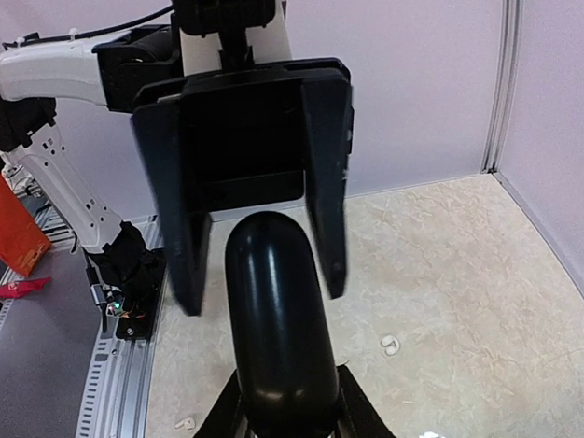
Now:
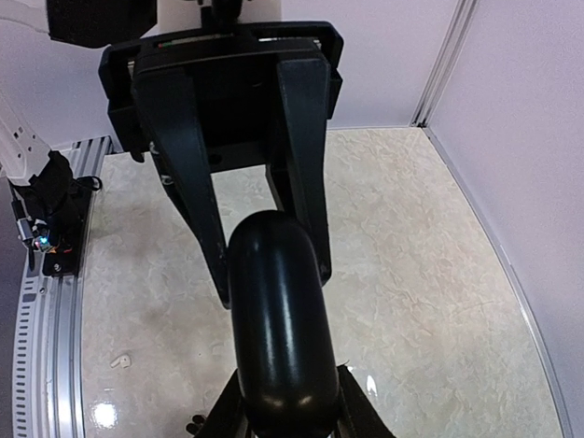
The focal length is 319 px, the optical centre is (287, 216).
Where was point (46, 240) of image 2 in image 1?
[119, 305]
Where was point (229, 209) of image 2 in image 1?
hidden
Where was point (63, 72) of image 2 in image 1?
[134, 150]
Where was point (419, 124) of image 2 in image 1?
[489, 170]
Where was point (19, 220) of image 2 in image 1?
[92, 286]
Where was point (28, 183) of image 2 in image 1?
[102, 251]
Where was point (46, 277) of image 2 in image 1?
[119, 340]
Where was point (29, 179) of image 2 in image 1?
[102, 247]
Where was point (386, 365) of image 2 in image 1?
[464, 430]
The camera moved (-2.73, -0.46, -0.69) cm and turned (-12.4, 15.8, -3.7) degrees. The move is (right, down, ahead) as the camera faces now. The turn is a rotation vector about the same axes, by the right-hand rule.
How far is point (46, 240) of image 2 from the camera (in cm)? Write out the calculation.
Match in image 1: (119, 305)
Lens distortion: too large to triangulate
Estimated depth ≈ 37.5 cm
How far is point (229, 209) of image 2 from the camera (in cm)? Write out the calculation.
Match in image 1: hidden, so can't triangulate
Estimated depth ≈ 51.1 cm
